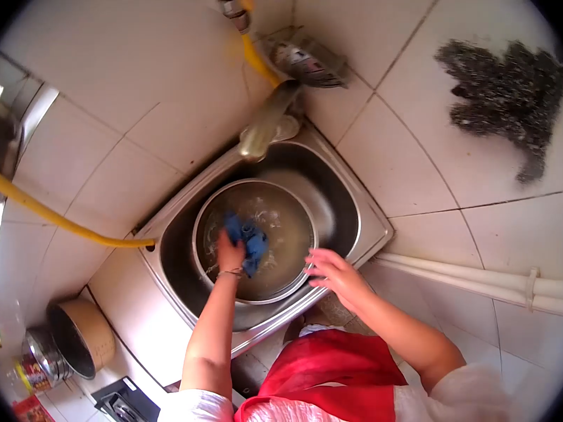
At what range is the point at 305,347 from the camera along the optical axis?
1.790ft

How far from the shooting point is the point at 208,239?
0.523m

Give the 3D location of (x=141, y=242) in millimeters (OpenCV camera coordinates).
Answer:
(-337, 75, 436)

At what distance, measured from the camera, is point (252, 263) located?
50.3cm

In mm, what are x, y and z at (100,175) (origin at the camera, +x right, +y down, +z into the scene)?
(-407, -83, 354)

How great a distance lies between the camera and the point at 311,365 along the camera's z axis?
0.460 metres

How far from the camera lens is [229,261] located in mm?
457

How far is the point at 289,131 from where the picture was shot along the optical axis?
0.382 m

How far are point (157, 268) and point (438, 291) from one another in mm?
784

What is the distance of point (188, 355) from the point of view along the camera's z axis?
0.911 feet

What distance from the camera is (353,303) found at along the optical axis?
33.8 cm

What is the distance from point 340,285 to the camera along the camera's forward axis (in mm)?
351

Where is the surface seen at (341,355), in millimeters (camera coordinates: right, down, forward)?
(160, 386, 467)
